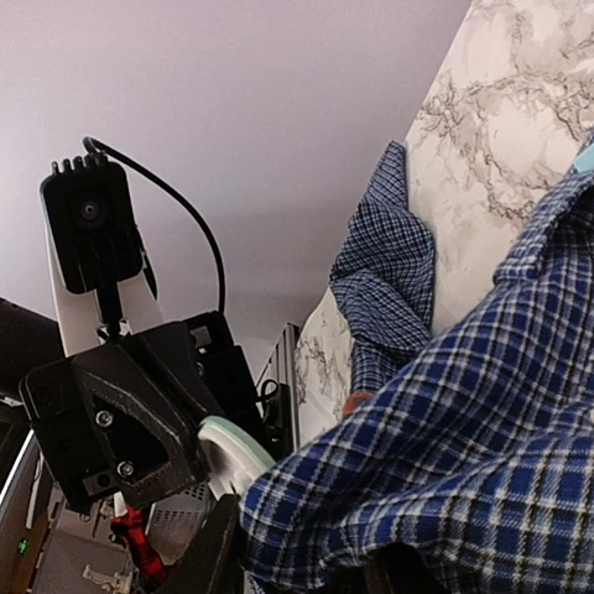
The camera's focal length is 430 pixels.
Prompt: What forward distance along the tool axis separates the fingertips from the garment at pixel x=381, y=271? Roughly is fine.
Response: Roughly 0.25 m.

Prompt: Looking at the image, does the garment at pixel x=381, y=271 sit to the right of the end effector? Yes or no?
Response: Yes.

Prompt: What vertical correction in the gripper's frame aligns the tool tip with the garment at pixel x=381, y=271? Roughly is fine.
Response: Down: 0.05 m.

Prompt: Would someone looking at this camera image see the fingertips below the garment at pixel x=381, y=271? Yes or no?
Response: Yes.

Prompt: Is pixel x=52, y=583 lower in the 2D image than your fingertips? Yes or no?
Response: Yes.

